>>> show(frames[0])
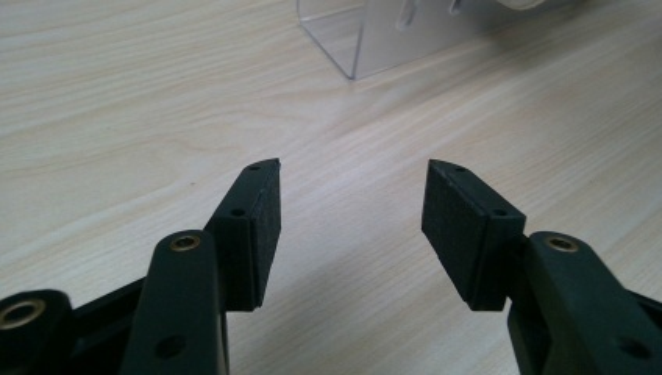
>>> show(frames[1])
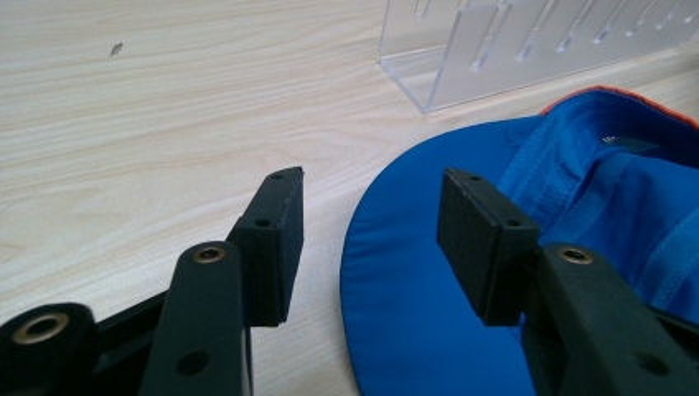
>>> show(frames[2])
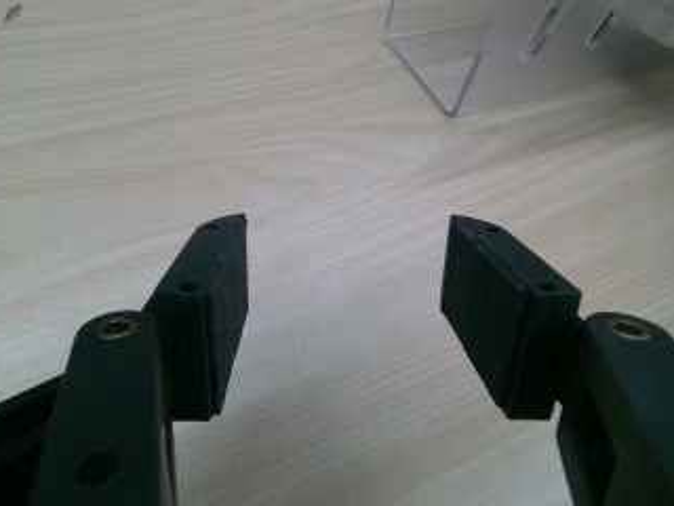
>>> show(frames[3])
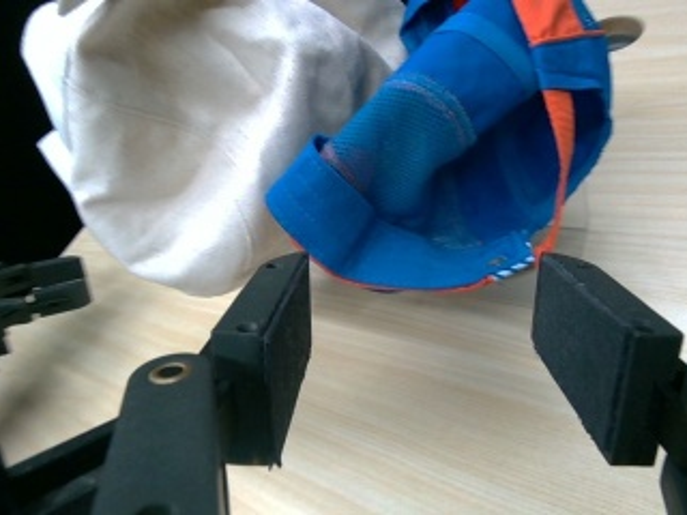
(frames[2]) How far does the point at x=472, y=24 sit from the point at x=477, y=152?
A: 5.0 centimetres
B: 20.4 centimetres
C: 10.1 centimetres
C

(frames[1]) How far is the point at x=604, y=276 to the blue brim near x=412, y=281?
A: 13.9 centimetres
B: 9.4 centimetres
B

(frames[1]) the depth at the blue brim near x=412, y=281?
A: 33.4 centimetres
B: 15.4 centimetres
B

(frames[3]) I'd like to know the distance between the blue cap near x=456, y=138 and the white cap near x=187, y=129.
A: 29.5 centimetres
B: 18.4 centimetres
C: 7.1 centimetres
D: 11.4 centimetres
D

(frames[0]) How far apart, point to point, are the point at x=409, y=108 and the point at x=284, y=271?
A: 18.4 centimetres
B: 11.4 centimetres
B

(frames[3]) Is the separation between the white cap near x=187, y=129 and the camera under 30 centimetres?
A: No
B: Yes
B

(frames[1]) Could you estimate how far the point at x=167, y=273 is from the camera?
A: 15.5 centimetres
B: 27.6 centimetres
A

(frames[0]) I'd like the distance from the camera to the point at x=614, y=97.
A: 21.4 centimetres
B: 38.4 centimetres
A

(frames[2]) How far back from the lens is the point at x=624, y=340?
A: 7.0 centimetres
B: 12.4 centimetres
A

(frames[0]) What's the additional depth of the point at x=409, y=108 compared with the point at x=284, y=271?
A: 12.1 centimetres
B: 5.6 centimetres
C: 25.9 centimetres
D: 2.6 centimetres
B

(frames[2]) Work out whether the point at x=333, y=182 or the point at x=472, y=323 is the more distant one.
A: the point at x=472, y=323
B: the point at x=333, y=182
B

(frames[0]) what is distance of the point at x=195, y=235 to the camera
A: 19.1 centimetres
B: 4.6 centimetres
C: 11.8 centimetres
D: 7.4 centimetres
D

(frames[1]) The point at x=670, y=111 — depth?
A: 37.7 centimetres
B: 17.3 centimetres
B

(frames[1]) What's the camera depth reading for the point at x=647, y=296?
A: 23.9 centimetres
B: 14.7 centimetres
B

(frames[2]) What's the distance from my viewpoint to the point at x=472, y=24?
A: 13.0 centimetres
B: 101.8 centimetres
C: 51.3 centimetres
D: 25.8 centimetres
D

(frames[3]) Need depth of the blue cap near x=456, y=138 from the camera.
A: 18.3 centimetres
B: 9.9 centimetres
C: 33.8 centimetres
A

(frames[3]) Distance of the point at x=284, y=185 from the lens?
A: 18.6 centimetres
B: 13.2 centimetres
A

